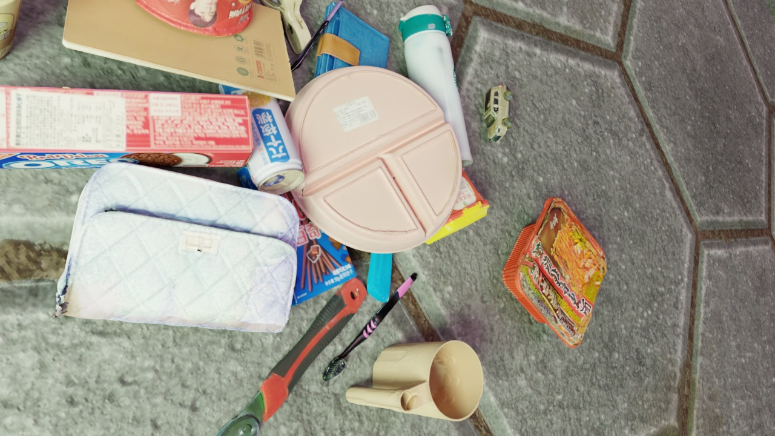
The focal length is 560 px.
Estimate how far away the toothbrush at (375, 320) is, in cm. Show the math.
Edges: (417, 276), (323, 379)
Physical size parallel to the image plane: about 16.6 cm
Apparent size = sqrt((417 - 323)^2 + (379 - 276)^2) = 139 px
Depth = focal length * physical size / apparent size = 560 * 16.6 / 139 = 66.9 cm
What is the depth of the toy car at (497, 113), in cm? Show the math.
Edges: (498, 85), (496, 141)
Physical size parallel to the image plane: about 8.7 cm
Apparent size = sqrt((498 - 496)^2 + (141 - 85)^2) = 56 px
Depth = focal length * physical size / apparent size = 560 * 8.7 / 56 = 87.0 cm
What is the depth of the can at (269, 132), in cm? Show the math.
Edges: (251, 91), (275, 194)
Physical size parallel to the image plane: about 10.8 cm
Apparent size = sqrt((275 - 251)^2 + (194 - 91)^2) = 106 px
Depth = focal length * physical size / apparent size = 560 * 10.8 / 106 = 57.1 cm
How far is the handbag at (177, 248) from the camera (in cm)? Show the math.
Edges: (66, 258), (297, 256)
Physical size parallel to the image plane: about 20.8 cm
Apparent size = sqrt((297 - 66)^2 + (258 - 256)^2) = 231 px
Depth = focal length * physical size / apparent size = 560 * 20.8 / 231 = 50.4 cm
